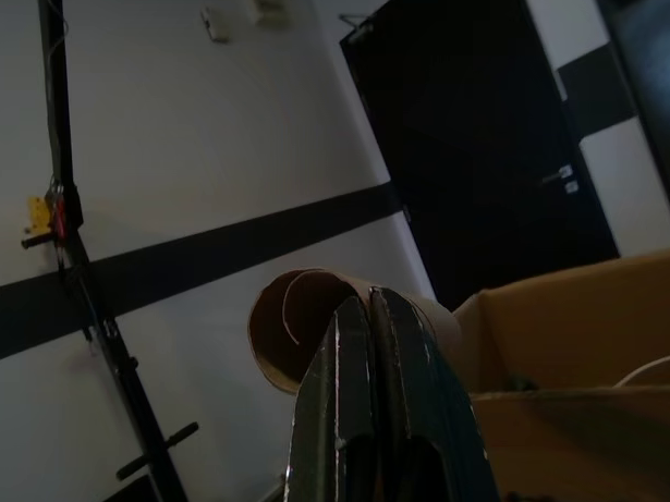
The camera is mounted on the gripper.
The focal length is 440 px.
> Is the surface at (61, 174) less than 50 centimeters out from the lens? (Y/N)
N
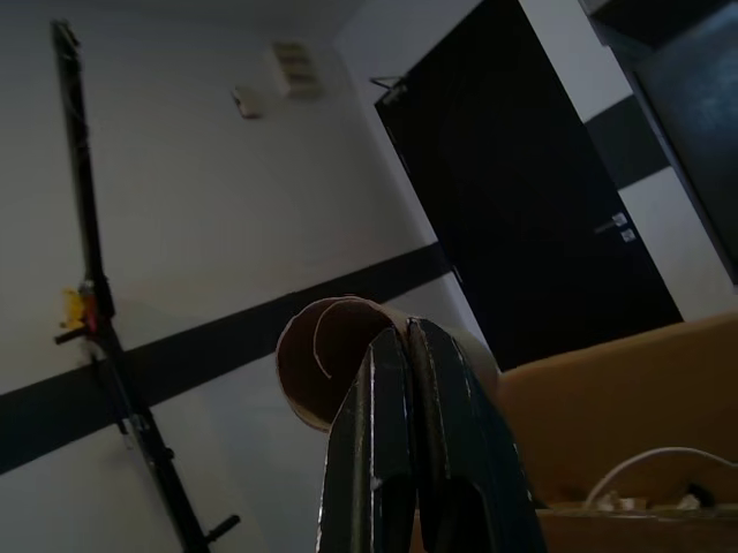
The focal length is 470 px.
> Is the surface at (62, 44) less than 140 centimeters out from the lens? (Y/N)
Y
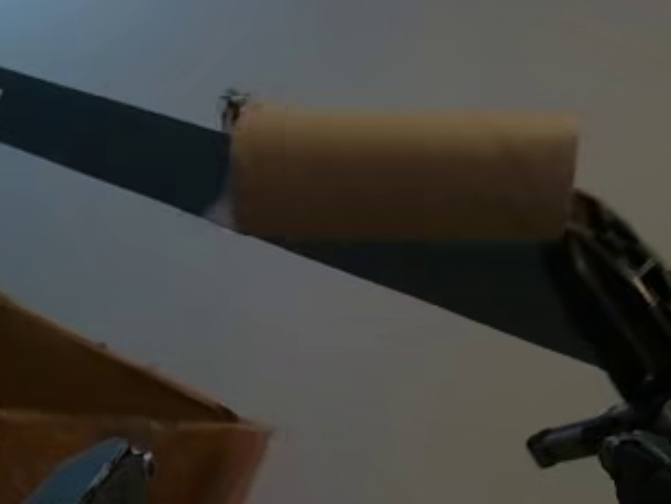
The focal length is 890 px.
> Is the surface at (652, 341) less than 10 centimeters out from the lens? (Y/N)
N
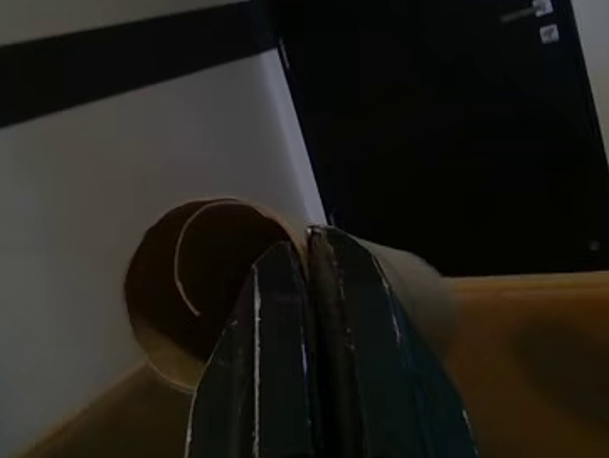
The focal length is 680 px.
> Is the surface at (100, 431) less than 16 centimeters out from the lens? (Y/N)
N
